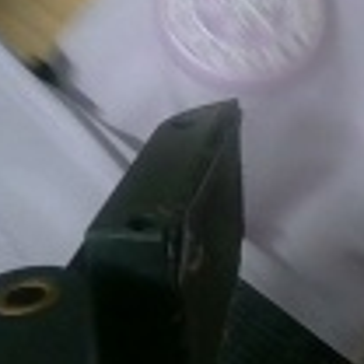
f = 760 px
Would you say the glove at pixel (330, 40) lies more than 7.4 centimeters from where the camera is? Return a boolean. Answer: true
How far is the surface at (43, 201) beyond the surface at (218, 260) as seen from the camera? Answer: 4.6 centimeters
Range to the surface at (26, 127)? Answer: 13.8 centimeters
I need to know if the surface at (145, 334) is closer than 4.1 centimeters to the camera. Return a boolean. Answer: false
